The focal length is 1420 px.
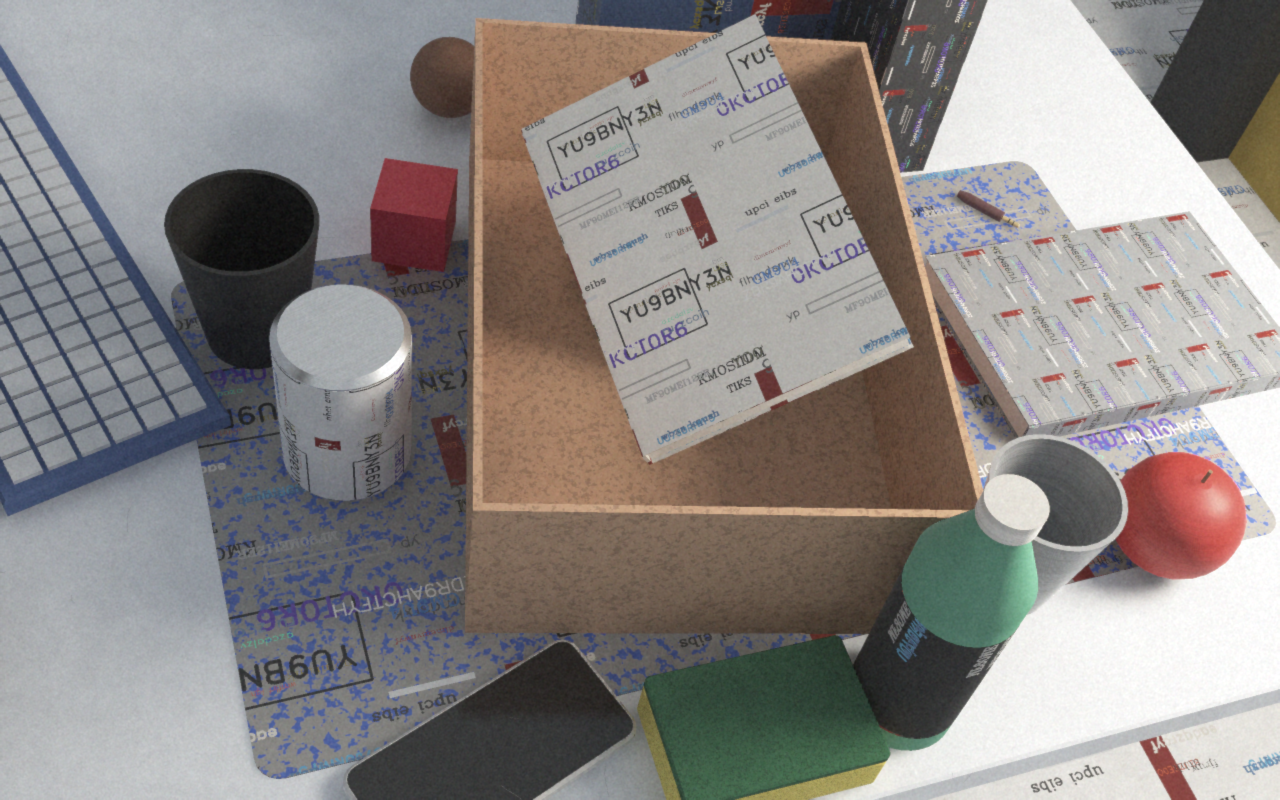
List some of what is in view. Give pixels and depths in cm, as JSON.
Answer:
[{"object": "plug", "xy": [985, 208], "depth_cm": 103.3}, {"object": "book", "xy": [1106, 324], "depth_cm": 95.6}]

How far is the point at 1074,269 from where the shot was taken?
3.235 ft

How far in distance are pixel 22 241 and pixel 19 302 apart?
0.05 metres

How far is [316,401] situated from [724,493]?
0.825 ft

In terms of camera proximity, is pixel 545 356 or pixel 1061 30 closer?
pixel 545 356

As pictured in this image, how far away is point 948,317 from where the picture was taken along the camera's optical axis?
0.96 meters

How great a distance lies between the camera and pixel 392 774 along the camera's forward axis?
2.327ft

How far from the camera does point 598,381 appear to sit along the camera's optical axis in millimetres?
890

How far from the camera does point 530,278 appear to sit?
0.94 m

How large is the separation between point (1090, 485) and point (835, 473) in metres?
0.15

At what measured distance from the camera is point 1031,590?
2.177 feet

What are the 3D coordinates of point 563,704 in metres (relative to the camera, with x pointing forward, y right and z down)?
(0.745, -0.040, 0.160)

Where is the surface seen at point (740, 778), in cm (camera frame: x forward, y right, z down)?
(70.5, 5.0, 18.8)

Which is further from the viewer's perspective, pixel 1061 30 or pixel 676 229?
pixel 1061 30

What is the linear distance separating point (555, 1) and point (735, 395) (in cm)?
50.9

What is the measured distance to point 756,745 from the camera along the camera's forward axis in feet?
2.35

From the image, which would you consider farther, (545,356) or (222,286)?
(545,356)

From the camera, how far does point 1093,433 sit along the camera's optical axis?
920 mm
